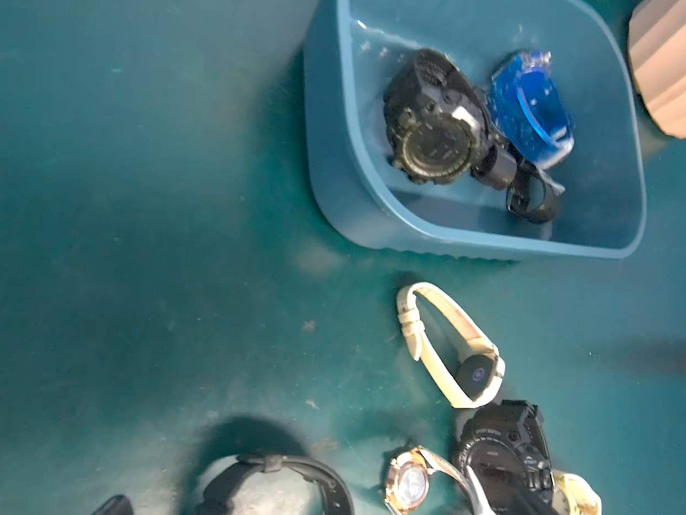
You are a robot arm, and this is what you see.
In order to align with the black watch at (273, 463), should the arm translate left or right?
A: left
B: right
A
how much do we translate the arm in the plane at right angles to the fingers to target the storage box at (328, 158)
A: 0.3 centimetres to the right and 5.5 centimetres up
B: 0.3 centimetres to the right and 5.5 centimetres down
A
How far from the camera would you say the storage box at (328, 158) is?
A: 10.9 centimetres
B: 17.7 centimetres
B
